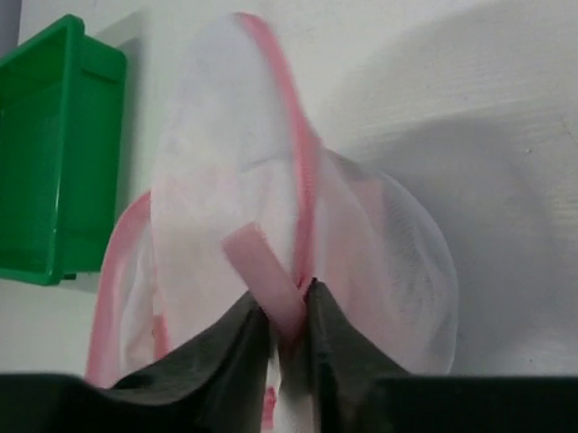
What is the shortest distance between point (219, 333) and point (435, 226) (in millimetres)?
176

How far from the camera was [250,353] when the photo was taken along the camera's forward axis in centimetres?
9.8

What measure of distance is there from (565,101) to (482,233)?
71 mm

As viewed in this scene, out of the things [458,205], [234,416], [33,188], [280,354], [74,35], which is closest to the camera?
[234,416]

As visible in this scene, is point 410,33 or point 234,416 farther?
point 410,33

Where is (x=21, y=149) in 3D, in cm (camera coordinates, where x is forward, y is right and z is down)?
(65.3, -35.3, -8.8)

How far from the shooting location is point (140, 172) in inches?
17.92

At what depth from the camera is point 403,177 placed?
269 mm

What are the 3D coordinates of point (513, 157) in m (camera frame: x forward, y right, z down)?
(0.231, 0.108, -0.029)

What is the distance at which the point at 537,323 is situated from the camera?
0.214 metres

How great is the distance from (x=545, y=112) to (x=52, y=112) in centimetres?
55.8

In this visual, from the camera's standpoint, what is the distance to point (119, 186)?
0.475m

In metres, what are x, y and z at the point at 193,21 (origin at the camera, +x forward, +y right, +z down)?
(0.424, -0.082, -0.167)

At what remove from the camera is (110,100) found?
473 mm

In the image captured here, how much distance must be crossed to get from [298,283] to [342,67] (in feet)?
0.677

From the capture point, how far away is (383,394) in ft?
0.108

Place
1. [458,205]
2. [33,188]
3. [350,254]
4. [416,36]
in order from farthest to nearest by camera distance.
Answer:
[33,188] > [416,36] > [458,205] > [350,254]

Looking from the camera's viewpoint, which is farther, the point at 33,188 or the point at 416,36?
the point at 33,188

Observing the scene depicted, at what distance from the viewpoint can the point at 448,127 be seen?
0.836 ft

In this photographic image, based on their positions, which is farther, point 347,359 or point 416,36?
point 416,36

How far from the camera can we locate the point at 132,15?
0.495 meters

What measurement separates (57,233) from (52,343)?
0.190 metres
